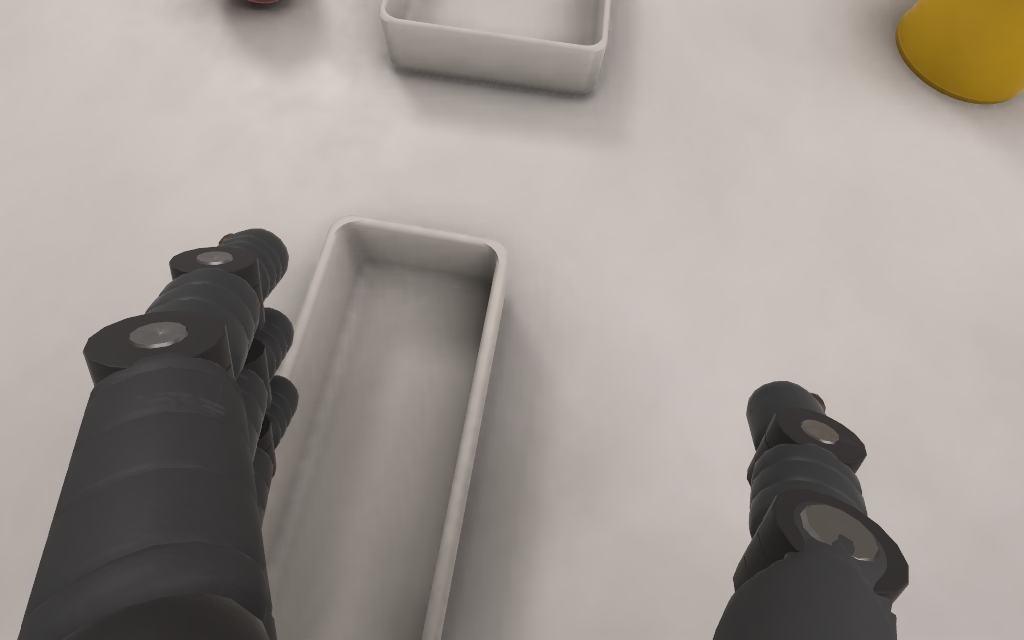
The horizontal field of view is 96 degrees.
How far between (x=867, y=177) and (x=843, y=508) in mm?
276

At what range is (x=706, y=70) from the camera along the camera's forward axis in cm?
30.4

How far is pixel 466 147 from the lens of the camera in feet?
0.90

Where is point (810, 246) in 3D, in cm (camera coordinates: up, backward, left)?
(4.2, -26.4, -17.0)

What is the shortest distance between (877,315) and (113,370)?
1.033ft

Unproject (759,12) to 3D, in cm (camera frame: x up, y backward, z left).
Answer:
(21.5, -32.4, -17.3)

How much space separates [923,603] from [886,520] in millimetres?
35

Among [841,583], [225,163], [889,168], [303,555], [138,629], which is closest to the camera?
[138,629]

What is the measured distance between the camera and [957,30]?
283 mm

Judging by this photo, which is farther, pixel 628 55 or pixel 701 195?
pixel 628 55

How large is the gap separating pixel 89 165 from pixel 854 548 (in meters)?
0.36

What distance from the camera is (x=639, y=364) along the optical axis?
9.27 inches

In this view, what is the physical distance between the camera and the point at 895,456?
0.743 ft

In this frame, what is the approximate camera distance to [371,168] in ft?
0.87

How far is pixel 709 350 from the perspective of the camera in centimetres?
24.0

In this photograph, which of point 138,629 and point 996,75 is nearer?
point 138,629

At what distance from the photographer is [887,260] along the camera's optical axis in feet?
0.86

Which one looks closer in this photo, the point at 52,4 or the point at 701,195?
the point at 701,195

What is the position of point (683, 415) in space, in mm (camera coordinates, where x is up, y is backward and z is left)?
(-47, -228, -84)

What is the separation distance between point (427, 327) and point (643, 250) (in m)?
0.12

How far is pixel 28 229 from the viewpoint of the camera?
9.55 inches

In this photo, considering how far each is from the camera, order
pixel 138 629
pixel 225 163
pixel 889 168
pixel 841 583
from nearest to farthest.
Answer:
pixel 138 629, pixel 841 583, pixel 225 163, pixel 889 168

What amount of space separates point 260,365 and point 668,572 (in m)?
0.19
